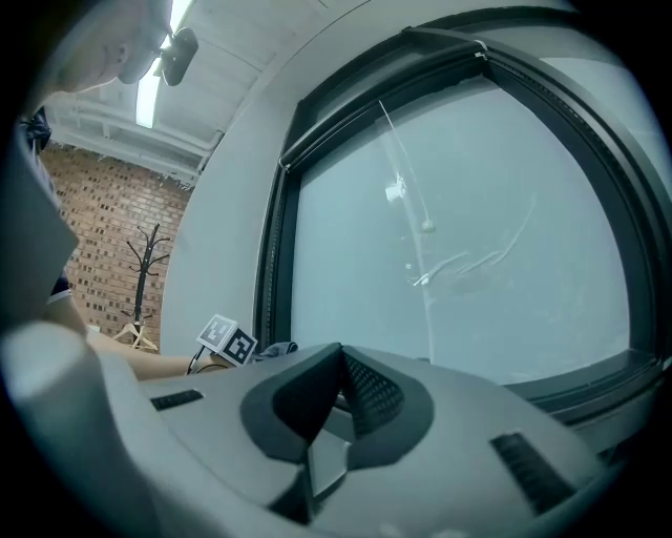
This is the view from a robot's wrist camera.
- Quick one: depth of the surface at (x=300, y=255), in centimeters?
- about 52.1 cm
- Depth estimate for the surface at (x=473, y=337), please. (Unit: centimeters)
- about 18.7 cm
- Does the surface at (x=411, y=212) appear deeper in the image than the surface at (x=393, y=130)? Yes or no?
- no
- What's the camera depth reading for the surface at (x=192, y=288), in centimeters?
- about 35.8 cm
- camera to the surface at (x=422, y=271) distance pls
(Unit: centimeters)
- about 26.4 cm
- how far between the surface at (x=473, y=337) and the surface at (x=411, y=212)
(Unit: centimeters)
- about 25.3 cm
